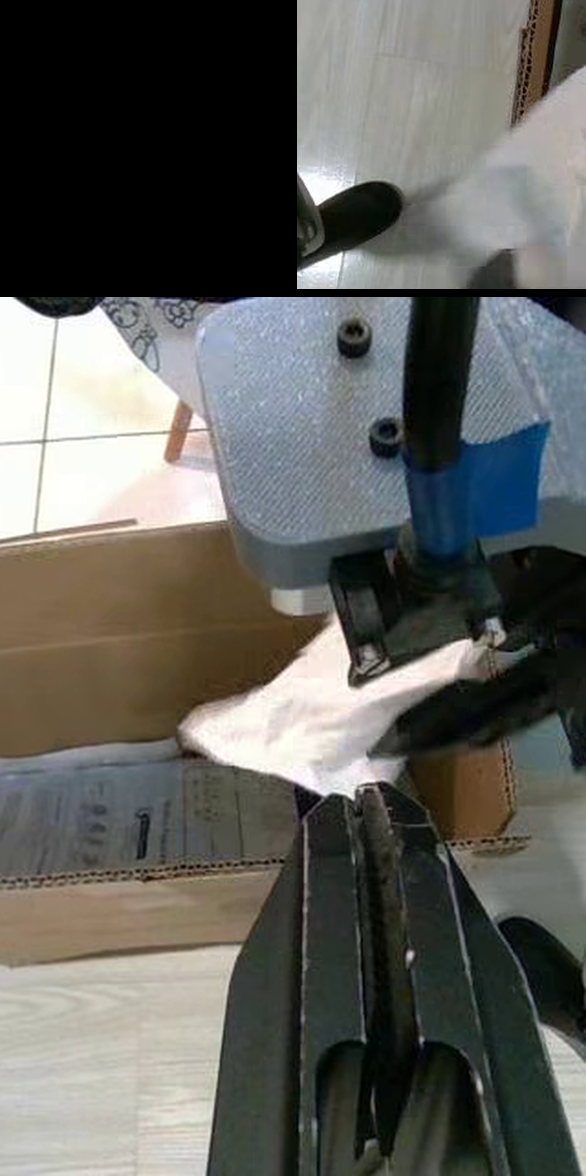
- the point at 335,20 camera depth: 68 centimeters.
- the point at 436,38 range from camera: 66 centimeters.
- the point at 309,153 z-depth: 66 centimeters.
